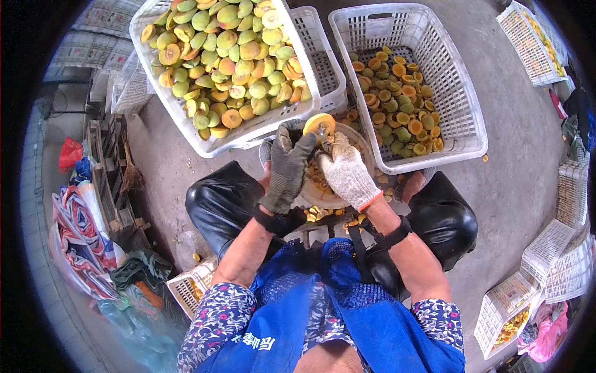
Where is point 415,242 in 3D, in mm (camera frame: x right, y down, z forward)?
(168, 80, 268)

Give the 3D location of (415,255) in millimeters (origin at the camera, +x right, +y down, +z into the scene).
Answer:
(164, 98, 257)

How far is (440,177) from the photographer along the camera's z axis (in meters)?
0.47

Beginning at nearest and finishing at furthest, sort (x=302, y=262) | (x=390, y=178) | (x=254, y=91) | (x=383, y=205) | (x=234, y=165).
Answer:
(x=383, y=205) < (x=302, y=262) < (x=254, y=91) < (x=234, y=165) < (x=390, y=178)

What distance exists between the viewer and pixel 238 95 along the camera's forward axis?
46.5 cm

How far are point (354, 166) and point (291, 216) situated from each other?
154mm

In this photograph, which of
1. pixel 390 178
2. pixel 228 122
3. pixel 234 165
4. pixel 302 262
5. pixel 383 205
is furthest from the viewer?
pixel 390 178

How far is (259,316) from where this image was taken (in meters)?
0.22

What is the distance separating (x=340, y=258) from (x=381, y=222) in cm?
15.4

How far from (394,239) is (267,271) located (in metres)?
0.27

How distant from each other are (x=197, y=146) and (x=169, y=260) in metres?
1.20

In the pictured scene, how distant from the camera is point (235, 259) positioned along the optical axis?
308mm

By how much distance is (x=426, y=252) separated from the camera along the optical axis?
0.26 meters

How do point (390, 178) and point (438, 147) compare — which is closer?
point (438, 147)

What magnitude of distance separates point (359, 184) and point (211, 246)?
1.151ft

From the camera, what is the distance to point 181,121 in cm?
39.1

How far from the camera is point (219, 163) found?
32.97 inches

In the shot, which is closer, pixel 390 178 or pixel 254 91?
pixel 254 91

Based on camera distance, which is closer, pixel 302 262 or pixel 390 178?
pixel 302 262

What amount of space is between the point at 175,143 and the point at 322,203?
3.143ft

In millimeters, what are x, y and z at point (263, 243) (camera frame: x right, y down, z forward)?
(-86, 91, 325)

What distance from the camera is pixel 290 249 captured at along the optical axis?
405mm

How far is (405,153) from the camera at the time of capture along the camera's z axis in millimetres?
619
